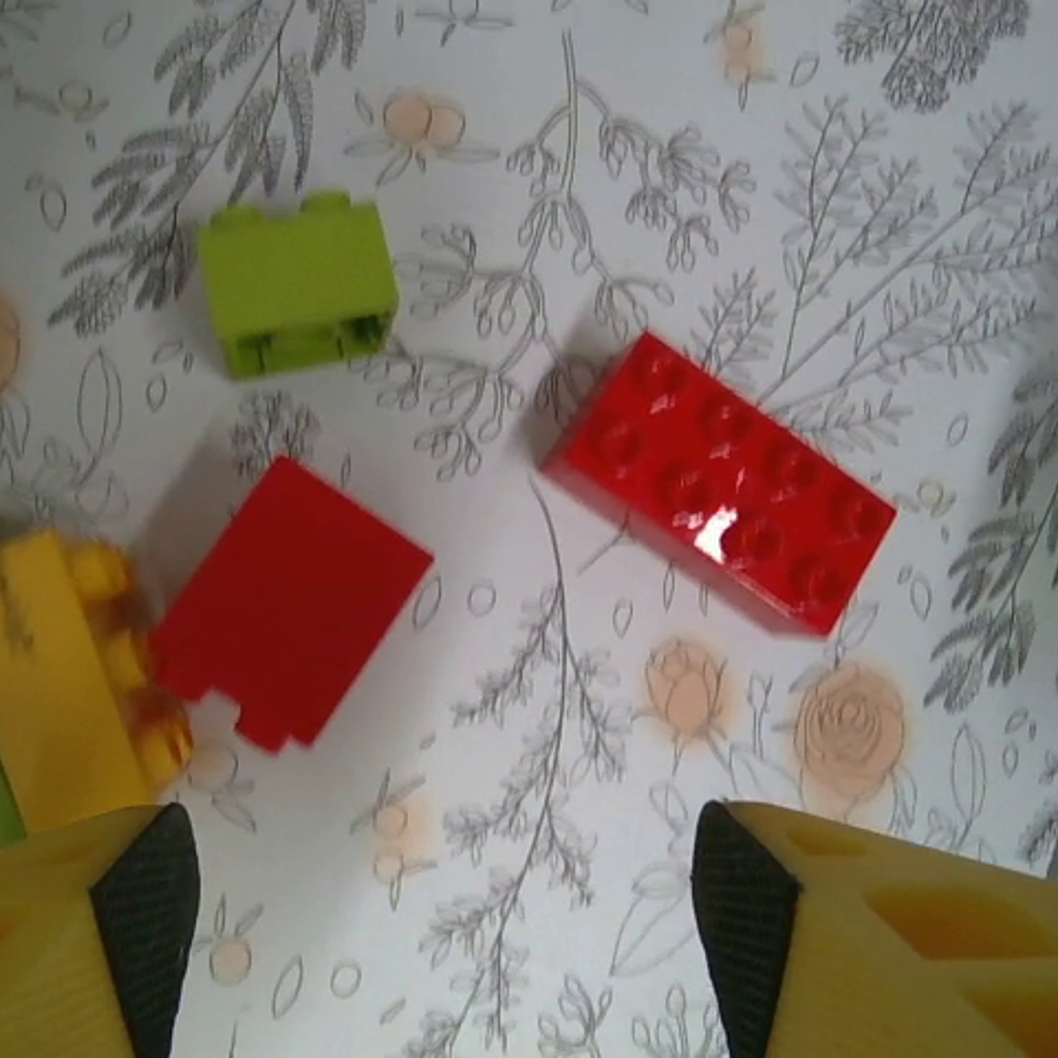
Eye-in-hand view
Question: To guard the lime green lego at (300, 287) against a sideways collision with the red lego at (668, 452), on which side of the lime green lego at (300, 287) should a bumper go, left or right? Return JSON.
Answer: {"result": "right"}

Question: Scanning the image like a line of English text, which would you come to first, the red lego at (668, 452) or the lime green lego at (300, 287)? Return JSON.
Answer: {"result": "the lime green lego"}

